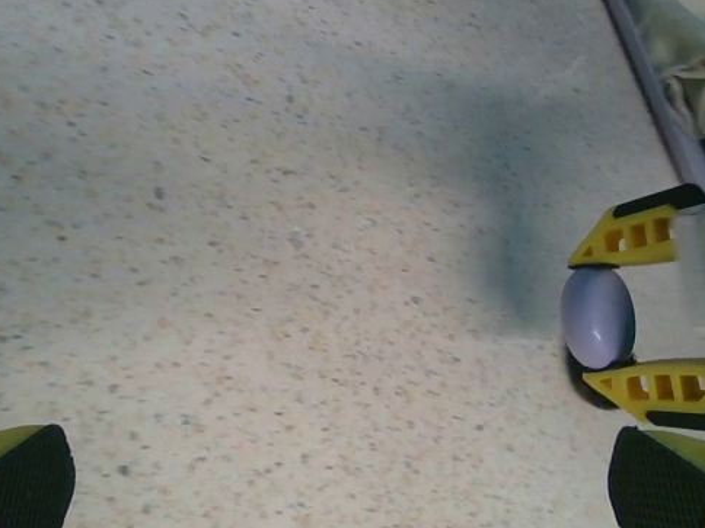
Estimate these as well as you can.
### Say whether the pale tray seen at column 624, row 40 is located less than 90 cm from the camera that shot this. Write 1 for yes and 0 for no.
1

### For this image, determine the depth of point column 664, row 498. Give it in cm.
7.9 cm.

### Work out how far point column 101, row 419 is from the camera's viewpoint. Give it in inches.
7.8 in.

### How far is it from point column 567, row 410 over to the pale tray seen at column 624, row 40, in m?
0.334 m.

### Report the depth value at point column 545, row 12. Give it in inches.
16.8 in.

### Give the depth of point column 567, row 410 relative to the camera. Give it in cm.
34.0 cm.

